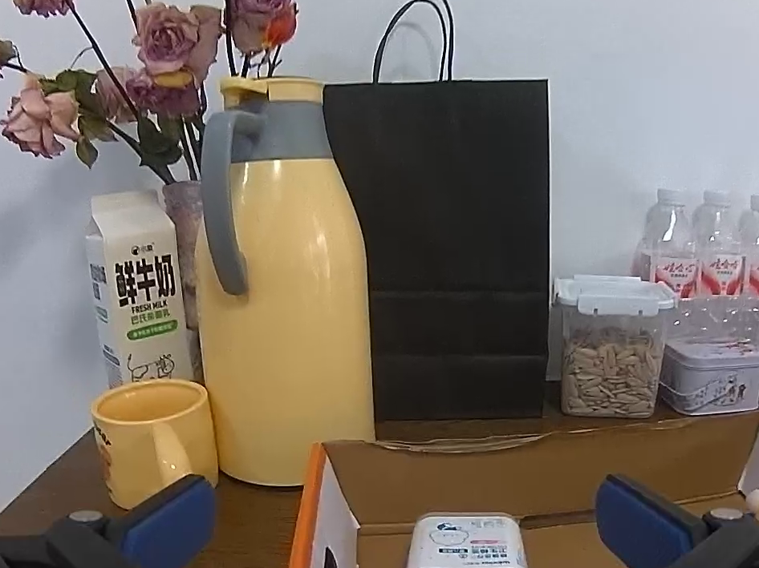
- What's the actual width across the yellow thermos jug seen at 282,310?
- around 13.2cm
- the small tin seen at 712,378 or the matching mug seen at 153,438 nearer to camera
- the matching mug
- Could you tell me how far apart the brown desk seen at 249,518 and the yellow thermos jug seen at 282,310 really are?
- around 15.4cm
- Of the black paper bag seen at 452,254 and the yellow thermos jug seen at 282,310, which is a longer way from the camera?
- the black paper bag
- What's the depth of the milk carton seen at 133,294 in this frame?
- around 50.3cm
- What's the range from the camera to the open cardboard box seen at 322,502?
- around 32.0cm
